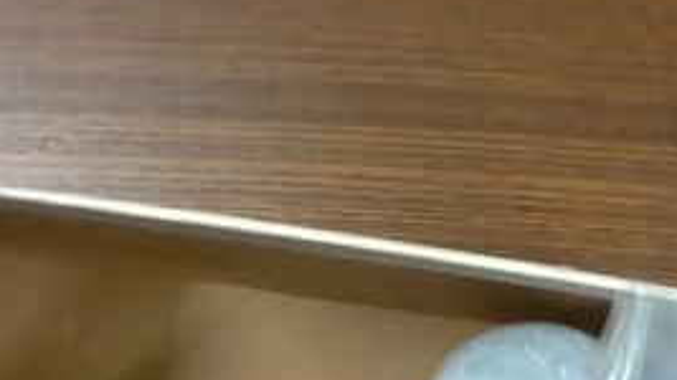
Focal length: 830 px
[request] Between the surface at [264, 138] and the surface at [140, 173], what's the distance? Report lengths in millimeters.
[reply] 40
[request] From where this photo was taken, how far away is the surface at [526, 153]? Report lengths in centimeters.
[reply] 24.9
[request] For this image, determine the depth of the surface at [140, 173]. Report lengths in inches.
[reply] 10.6
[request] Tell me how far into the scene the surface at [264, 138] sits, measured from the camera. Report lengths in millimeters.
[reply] 265
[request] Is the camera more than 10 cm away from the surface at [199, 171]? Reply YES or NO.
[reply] YES
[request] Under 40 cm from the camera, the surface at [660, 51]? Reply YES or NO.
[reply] YES
